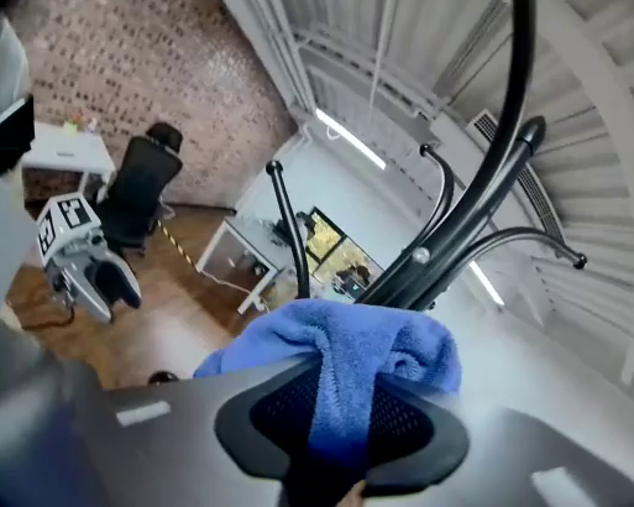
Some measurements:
<question>From this vantage point, how far off is the surface at [491, 322] in feet? Number only.</question>
<answer>8.3</answer>
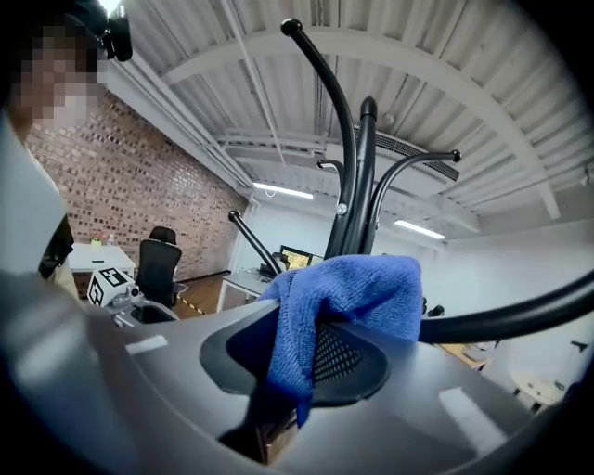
<question>From this vantage point, how far off is the surface at [279, 243] in feet? Number only.</question>
<answer>12.5</answer>
